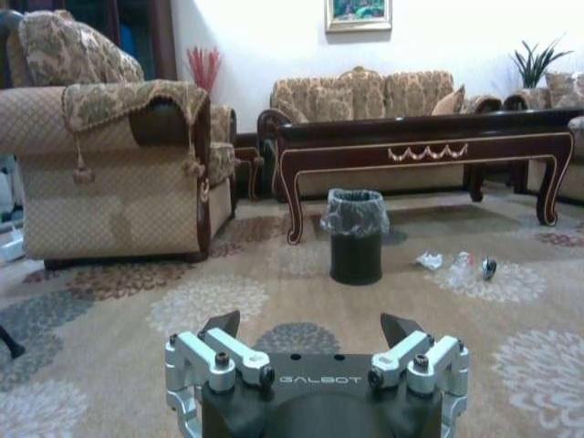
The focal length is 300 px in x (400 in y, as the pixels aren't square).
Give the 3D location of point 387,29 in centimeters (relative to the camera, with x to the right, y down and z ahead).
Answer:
(105.2, -164.4, 341.7)

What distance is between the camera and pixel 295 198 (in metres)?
1.618

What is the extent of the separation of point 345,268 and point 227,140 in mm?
1305

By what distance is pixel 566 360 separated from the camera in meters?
0.738

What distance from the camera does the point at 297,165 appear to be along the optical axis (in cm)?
162.6

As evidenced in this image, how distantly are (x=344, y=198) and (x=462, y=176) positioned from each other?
6.650 ft

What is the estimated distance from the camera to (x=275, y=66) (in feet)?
11.299

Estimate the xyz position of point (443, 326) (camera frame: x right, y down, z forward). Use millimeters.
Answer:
(453, 249, 901)

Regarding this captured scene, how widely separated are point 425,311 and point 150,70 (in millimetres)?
3312

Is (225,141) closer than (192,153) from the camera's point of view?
No

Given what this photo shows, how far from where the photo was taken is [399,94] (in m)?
3.223

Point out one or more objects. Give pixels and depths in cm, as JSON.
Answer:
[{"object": "crumpled white paper", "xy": [428, 261], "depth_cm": 128.3}]

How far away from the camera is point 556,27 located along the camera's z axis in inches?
135.71

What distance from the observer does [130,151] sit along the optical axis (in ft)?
4.640

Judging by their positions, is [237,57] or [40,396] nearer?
[40,396]

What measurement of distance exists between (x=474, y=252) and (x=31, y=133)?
6.801 feet

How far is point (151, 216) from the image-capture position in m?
1.441

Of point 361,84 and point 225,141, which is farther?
point 361,84
